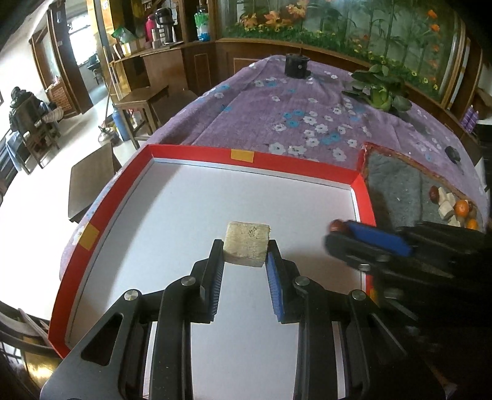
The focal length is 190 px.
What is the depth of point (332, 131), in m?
0.268
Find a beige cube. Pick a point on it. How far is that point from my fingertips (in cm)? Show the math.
Where the fingertips would meet: pixel (243, 250), depth ≈ 13.1 cm
Beige cube: pixel (246, 241), depth ≈ 10.8 cm
Ahead = object depth - fingertip depth = 10.8 - 13.1 = -2.3 cm
Right of the fingertips ≈ 0.2 cm
Down from the fingertips ≈ -1.2 cm
Distance = √(ahead² + right² + down²) = √((-2.3)² + 0.2² + (-1.2)²) = 2.6 cm
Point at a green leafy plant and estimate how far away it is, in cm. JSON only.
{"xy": [386, 95], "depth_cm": 28.9}
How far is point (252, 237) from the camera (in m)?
0.109
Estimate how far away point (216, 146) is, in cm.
24.7
